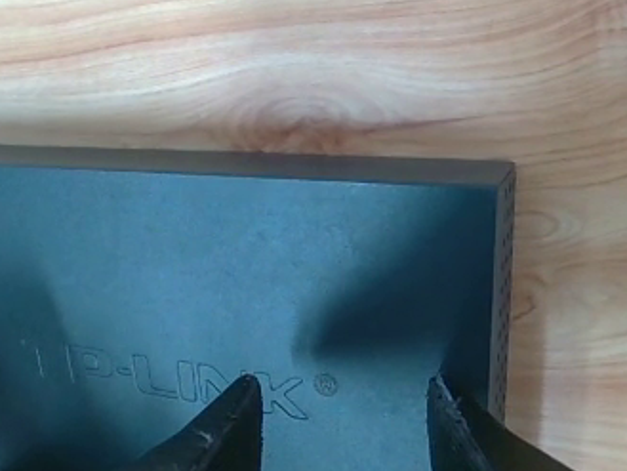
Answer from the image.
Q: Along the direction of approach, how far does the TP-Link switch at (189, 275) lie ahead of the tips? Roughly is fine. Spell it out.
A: Three centimetres.
